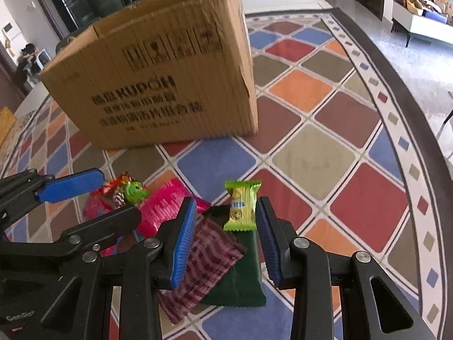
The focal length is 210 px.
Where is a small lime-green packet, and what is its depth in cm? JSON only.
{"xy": [241, 204], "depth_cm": 16.3}
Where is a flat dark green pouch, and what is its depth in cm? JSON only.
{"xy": [240, 280], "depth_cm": 14.1}
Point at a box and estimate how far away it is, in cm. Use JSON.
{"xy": [153, 80], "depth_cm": 17.4}
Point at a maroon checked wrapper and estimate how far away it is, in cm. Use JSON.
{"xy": [202, 260], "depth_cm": 15.1}
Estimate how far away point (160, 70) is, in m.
0.166
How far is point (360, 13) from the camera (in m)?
1.927
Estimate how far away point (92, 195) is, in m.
0.221
